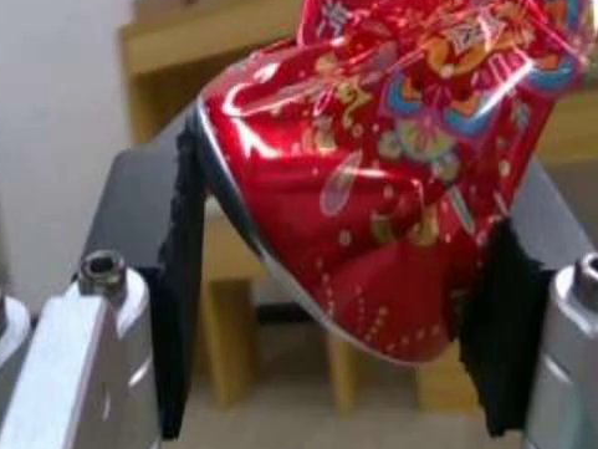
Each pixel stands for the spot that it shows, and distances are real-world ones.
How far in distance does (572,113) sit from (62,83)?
176.4 centimetres

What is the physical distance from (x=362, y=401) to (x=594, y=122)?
0.70 m

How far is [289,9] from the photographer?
134.6 cm

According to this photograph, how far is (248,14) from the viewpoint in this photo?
1.40m

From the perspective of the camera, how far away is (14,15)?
7.367ft

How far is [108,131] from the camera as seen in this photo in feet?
7.12

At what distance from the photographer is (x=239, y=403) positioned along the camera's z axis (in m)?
1.60

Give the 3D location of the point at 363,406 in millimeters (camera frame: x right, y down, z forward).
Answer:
(149, 318, 1479)

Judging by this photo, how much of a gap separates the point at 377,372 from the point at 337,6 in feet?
5.07

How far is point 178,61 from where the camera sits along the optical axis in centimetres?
148.4

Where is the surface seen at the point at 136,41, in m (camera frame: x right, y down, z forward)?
(-0.420, -0.353, 1.513)

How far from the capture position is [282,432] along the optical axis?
1.44 meters

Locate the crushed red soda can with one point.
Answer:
(459, 65)

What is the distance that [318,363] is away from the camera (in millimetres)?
1722
